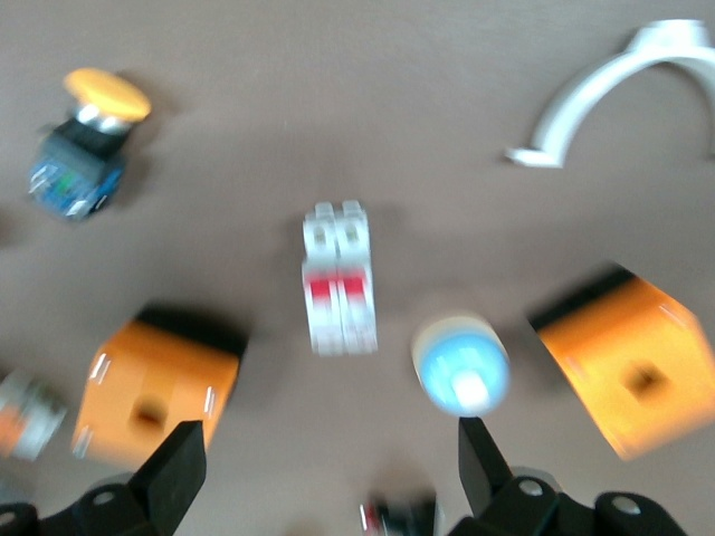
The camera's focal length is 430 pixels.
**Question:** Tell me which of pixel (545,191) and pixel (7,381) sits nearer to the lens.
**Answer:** pixel (545,191)

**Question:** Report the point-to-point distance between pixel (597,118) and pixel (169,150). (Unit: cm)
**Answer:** 25.9

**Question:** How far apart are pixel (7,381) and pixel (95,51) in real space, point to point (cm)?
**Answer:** 24.7

